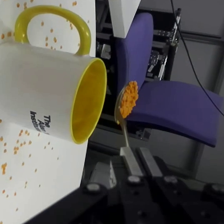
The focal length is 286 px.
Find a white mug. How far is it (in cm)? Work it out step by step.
Position in the image: (29, 83)
Edge pixels: (30, 128), (67, 10)
Size in pixels = √((67 - 30)² + (128 - 10)²) = 124 px
Physical size ≈ 10.8 cm
Distance = focal length × physical size / size in pixels = 286 × 10.8 / 124 = 24.9 cm
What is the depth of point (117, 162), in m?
0.154
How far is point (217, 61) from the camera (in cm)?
266.3
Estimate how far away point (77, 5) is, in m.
0.403
